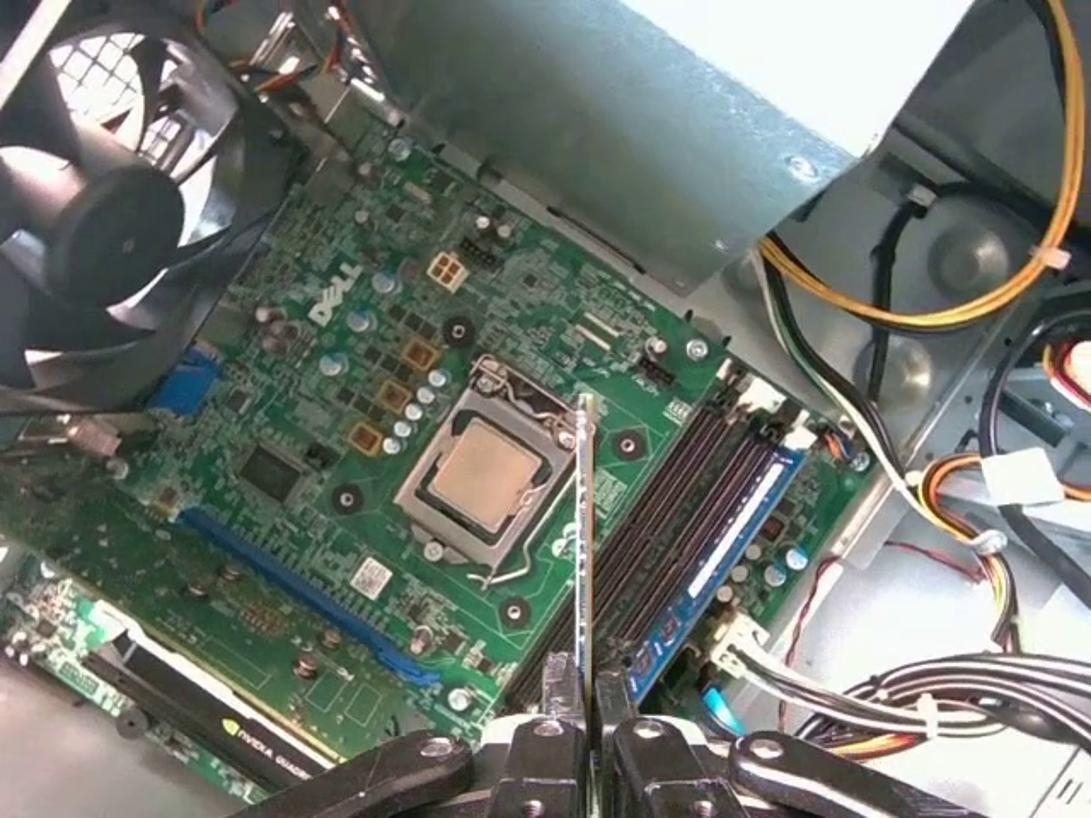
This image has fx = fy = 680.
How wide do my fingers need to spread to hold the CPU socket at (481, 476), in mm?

Roughly 47 millimeters.

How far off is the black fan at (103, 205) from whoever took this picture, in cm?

Roughly 14.1 centimeters.

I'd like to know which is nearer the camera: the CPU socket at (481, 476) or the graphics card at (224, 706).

The graphics card.

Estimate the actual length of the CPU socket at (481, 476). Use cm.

Roughly 6.7 centimeters.

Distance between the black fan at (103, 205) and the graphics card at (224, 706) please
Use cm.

Roughly 13.1 centimeters.

